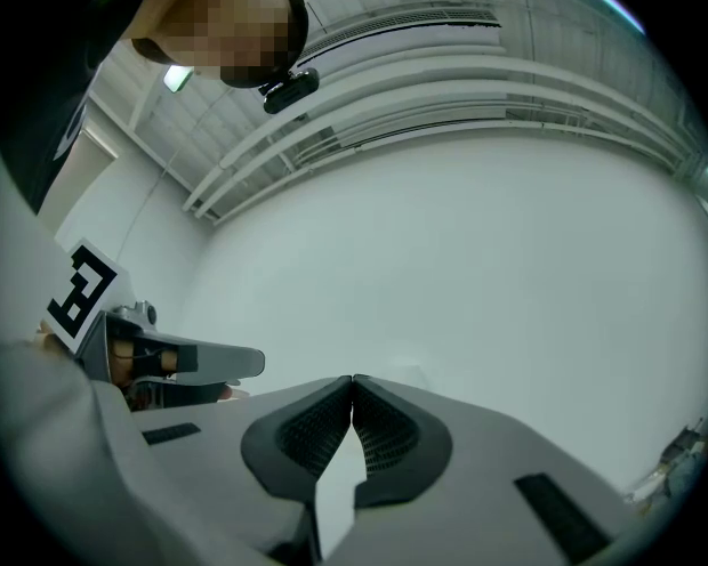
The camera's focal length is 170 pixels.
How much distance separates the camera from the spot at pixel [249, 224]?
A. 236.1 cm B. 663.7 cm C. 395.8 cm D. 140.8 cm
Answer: D
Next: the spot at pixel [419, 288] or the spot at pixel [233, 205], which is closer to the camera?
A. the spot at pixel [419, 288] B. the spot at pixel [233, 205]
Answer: A
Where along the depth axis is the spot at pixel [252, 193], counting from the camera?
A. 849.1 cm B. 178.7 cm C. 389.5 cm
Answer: B
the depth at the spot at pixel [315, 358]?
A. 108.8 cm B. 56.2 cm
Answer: B
